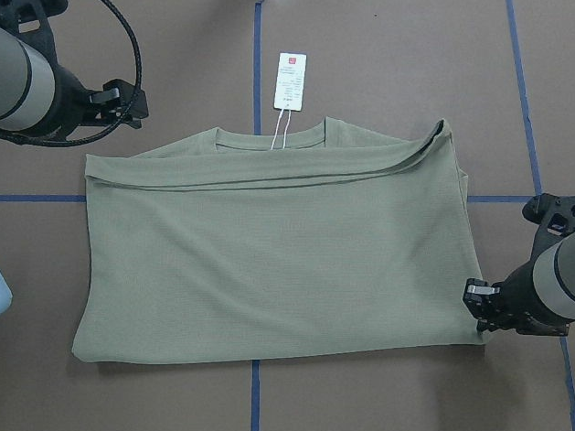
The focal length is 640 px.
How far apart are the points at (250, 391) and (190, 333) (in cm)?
10.6
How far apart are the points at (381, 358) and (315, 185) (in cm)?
25.8
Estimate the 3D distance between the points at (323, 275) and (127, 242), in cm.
26.6
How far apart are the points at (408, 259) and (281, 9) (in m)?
0.466
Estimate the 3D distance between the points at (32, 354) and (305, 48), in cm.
60.3
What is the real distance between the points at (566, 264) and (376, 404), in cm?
31.3
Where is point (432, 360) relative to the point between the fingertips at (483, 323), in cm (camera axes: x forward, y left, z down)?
1.2, 6.1, 4.9
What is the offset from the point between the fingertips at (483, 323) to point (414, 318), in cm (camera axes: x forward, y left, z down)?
1.3, 8.4, -0.5
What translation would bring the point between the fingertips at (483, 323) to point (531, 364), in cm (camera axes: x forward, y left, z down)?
1.1, -6.6, 5.4
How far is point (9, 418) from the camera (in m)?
0.789
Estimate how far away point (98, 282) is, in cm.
82.6
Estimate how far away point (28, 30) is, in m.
0.562
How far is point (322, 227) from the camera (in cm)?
87.2
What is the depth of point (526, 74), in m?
0.981
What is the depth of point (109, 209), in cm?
87.5
